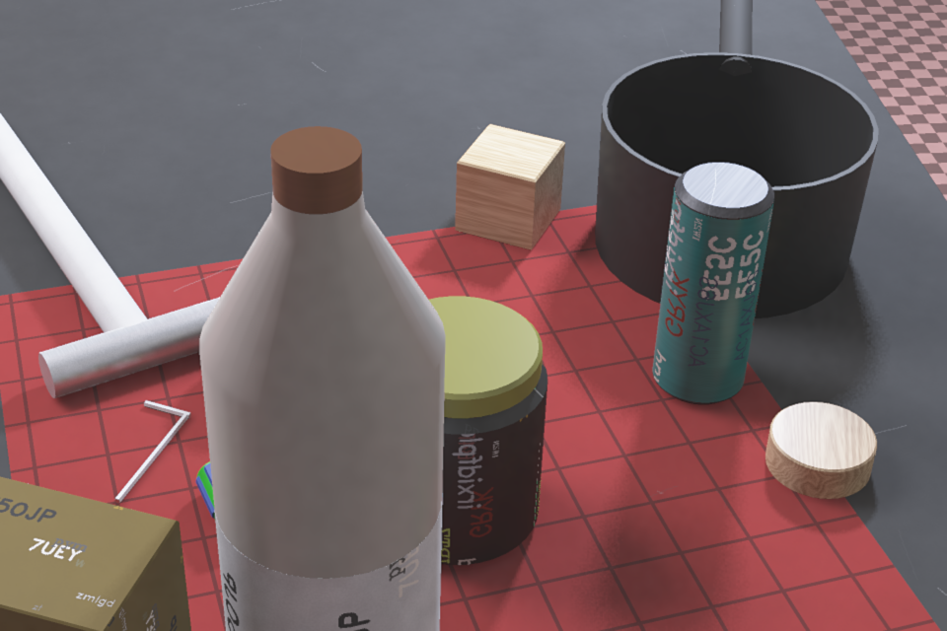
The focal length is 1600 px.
Q: Work out how far the hex key at x=159, y=448 is from the camera's viewpoint. Answer in centimeters.
A: 86.7
Q: Is the can at x=711, y=281 less than 65 cm from the camera? Write 1 for yes and 0 for no.
A: 0
Q: the depth at the surface at x=471, y=198? Answer in centimeters.
A: 102.9
Q: quick check: the surface at x=449, y=564 or the surface at x=467, y=211 closer to cam?
A: surface at x=449, y=564
Q: Can you tell me which is farther away, the block at x=509, y=186 or the surface at x=692, y=13?
A: surface at x=692, y=13
Q: Find out if the hammer at x=96, y=289 is farther than 210 cm from the camera
Write 1 for yes and 0 for no.
A: 0
Q: Please tell me whether the surface at x=450, y=401 or the surface at x=642, y=221 is farther from the camera.
A: surface at x=642, y=221
